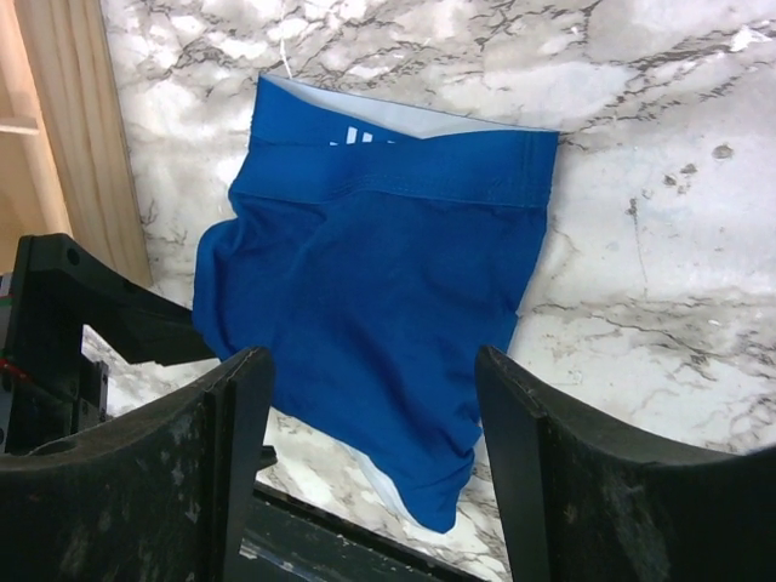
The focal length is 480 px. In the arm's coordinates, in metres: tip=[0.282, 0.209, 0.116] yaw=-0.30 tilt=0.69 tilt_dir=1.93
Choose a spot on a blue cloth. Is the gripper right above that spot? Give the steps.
Blue cloth: pixel (376, 260)
Going straight down, the gripper lands at: (456, 284)
Error right in the image ~ -0.034 m
Error up in the image ~ 0.011 m
Image right, in the arm's axes = (cos(yaw), sin(yaw)) = (cos(-0.30), sin(-0.30)) = (0.955, -0.296)
Image up, in the arm's axes = (-sin(yaw), cos(yaw)) = (0.296, 0.955)
Move = error right * image right + error up * image up = -0.034 * (0.955, -0.296) + 0.011 * (0.296, 0.955) = (-0.029, 0.021) m
New position = tip + move = (0.282, 0.209) + (-0.029, 0.021) = (0.253, 0.230) m
Distance to move = sqrt((-0.029)**2 + 0.021**2) = 0.036 m
Lined up (within 0.02 m)? 0.036 >= 0.02, so no
